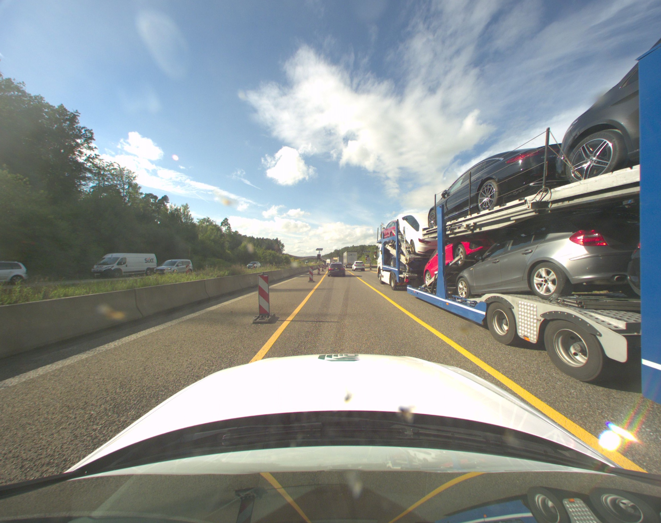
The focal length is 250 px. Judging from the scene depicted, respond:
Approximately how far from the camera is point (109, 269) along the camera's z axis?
75.6 feet

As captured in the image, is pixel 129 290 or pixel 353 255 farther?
pixel 353 255

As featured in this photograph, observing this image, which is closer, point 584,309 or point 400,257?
point 584,309

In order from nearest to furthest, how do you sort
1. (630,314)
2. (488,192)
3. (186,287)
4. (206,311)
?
(630,314), (488,192), (206,311), (186,287)

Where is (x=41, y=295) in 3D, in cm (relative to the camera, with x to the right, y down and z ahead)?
(-589, 71, 496)

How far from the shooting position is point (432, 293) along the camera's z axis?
7.92 m

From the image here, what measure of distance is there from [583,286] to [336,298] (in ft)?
25.6

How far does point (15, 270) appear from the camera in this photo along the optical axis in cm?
1694

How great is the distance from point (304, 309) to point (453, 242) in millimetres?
4968

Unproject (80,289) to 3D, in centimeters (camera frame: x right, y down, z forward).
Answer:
(-598, 68, 581)

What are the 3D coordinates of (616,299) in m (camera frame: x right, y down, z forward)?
(3.63, 0.51, 3.19)

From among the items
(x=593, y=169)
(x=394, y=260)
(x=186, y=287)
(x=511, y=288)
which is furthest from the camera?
(x=394, y=260)

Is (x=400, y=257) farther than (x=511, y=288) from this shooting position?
Yes

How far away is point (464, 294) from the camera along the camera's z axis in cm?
660

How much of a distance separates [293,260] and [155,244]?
824 inches

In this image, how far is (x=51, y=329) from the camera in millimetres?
4780

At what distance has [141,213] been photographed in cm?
6432

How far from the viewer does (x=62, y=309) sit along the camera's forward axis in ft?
16.6

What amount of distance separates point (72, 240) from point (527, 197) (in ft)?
122

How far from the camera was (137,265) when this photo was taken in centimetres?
2612

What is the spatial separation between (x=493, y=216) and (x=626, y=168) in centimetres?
210

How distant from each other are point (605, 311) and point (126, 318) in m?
9.30

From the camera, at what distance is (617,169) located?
2782mm
